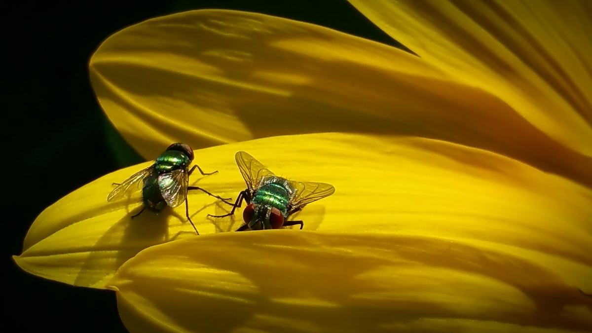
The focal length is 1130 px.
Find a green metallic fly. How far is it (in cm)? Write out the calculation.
Position in the image: (272, 195)
Endpoints: (208, 214), (332, 193)
Span in the image = √((332 − 208)² + (214 − 193)²) = 126 px
Actual span ≈ 1.3 cm
Distance from the camera = focal length × actual span / span in the image = 1130 × 1.3 / 126 = 11.7 cm
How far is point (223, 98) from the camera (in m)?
0.111
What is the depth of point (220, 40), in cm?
11.1
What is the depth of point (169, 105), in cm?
11.2
